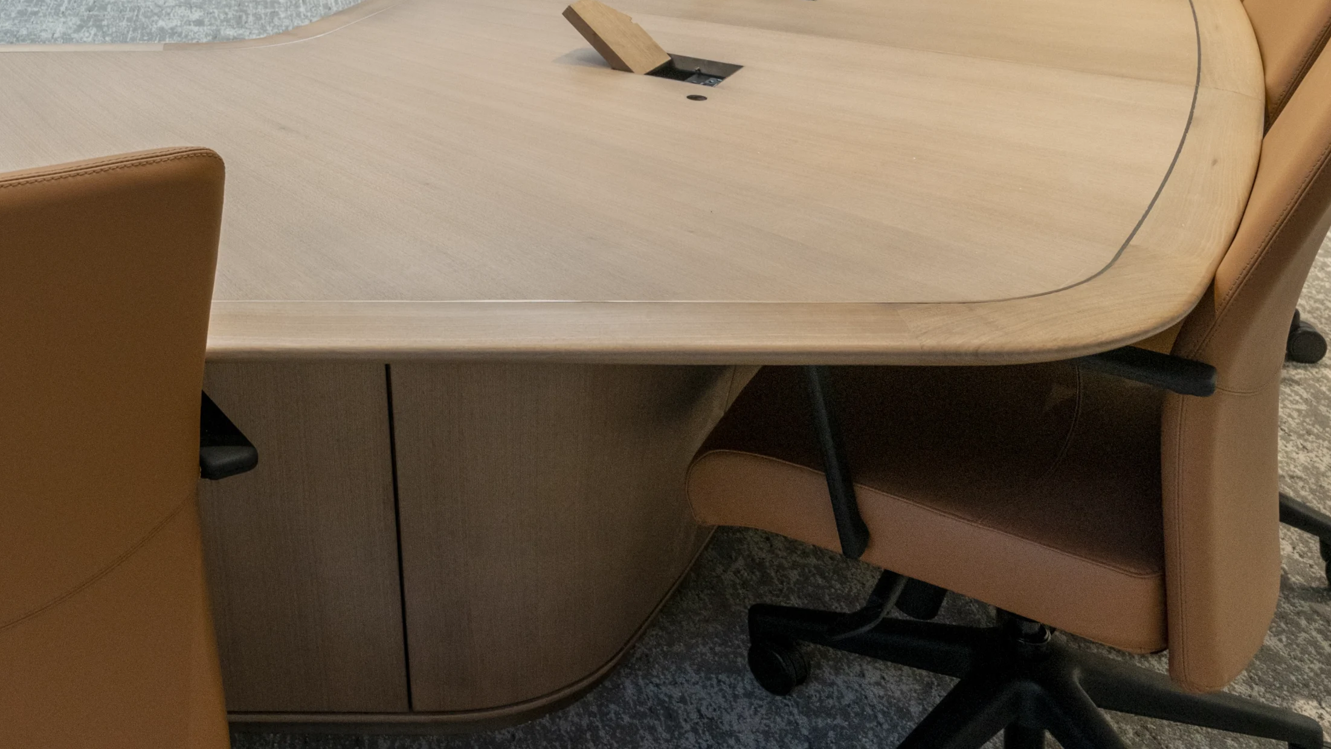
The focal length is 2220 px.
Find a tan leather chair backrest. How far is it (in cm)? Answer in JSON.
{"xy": [1255, 338], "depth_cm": 203.9}
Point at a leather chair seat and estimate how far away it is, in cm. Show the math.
Pixel: (967, 483)
Edges: (712, 432), (1157, 525)
Size in pixels = √((1157 - 712)² + (525 - 432)²) = 455 px
Physical size ≈ 45.9 cm
Distance from the camera = focal length · physical size / size in pixels = 2220 · 45.9 / 455 = 224.0 cm
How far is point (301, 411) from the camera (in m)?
2.410
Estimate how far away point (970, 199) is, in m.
2.258
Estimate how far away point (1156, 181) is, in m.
2.292
